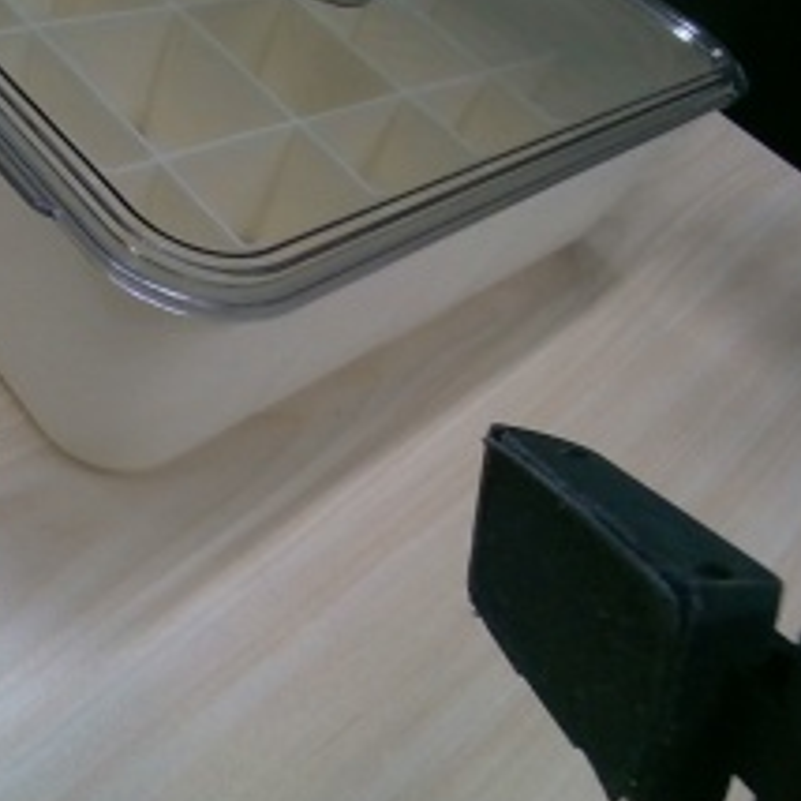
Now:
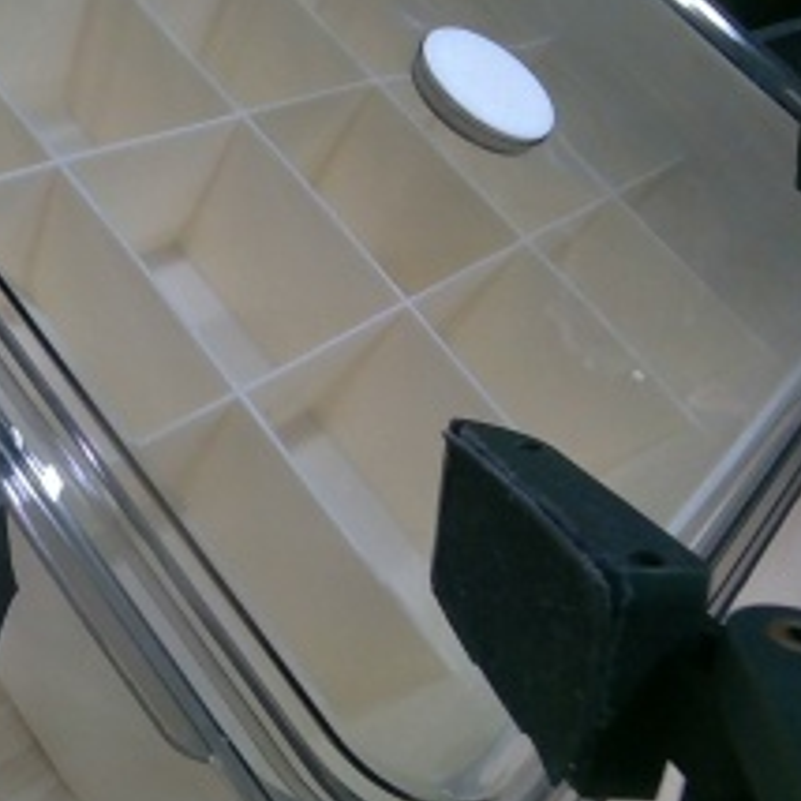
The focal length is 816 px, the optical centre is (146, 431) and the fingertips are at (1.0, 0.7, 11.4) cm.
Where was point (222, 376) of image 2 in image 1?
[145, 146]
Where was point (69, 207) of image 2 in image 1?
[44, 56]
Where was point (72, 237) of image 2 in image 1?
[47, 72]
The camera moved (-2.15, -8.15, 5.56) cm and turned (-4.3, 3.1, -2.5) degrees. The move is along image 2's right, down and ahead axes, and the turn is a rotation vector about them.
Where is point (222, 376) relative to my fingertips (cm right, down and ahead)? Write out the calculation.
Same point in image 1: (145, 146)
Lens distortion: small
Corrected for the turn = (145, 146) rotated by (4.3, -3.1, 2.5) degrees = (114, 74)
Parallax in y = 74 - 376 = -302 px
Pixels from centre = 74 - 431 = -357 px
Depth = (focal length * move down - pixels from centre * move ahead) / parallax = (816 * (-8.15) - (-357) * 5.56) / (-302) = (-6650.4 - (-1984.92)) / (-302) = -4665.48 / (-302) = 15.4 cm
Right of the camera = (x - centre x) * depth / focal length = (222 - 146) * 15.4 / 816 = 1.4 cm
Down from the camera = (y - centre y) * depth / focal length = (376 - 431) * 15.4 / 816 = -1.0 cm
From the fingertips = (right, down, depth) - fingertips = (1.4, -1.0, 15.4) - (1.0, 0.7, 11.4) = (0.4, -1.7, 4.0) cm
Between the fingers? no
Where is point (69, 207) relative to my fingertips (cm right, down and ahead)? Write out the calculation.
Same point in image 1: (44, 56)
Lens distortion: small
Corrected for the turn = (44, 56) rotated by (4.3, -3.1, 2.5) degrees = (13, -30)
Parallax in y = -30 - 207 = -237 px
Pixels from centre = -30 - 431 = -461 px
Depth = (focal length * move down - pixels from centre * move ahead) / parallax = (816 * (-8.15) - (-461) * 5.56) / (-237) = (-6650.4 - (-2563.16)) / (-237) = -4087.24 / (-237) = 17.2 cm
Right of the camera = (x - centre x) * depth / focal length = (69 - 146) * 17.2 / 816 = -1.6 cm
Down from the camera = (y - centre y) * depth / focal length = (207 - 431) * 17.2 / 816 = -4.7 cm
From the fingertips = (right, down, depth) - fingertips = (-1.6, -4.7, 17.2) - (1.0, 0.7, 11.4) = (-2.6, -5.4, 5.8) cm
Between the fingers? no
